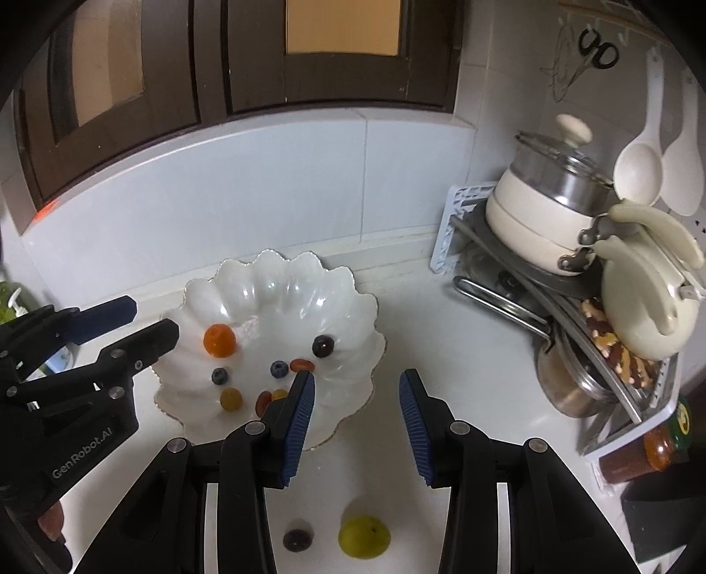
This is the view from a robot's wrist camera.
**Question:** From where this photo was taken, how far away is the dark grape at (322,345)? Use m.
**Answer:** approx. 0.327 m

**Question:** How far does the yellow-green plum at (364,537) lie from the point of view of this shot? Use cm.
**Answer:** approx. 17.1 cm

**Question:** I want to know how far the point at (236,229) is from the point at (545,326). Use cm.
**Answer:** approx. 45.2 cm

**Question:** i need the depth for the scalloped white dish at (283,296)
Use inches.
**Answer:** approx. 15.2 in

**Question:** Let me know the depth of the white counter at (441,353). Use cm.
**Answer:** approx. 35.7 cm

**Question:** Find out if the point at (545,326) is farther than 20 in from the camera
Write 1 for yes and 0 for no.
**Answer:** 0

